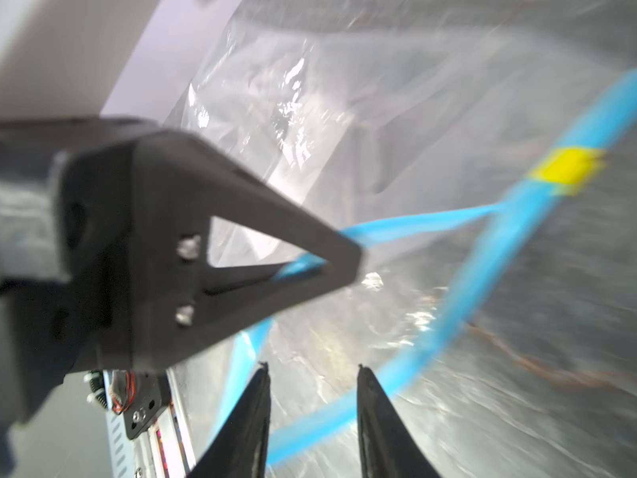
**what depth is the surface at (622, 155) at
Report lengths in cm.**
14.0 centimeters

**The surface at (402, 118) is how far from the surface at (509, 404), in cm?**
18.2 centimeters

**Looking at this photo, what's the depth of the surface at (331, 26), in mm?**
266 millimeters

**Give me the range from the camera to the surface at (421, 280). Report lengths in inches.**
7.0 inches

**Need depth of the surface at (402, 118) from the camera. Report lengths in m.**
0.207 meters

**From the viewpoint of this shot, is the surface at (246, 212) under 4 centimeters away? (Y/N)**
N

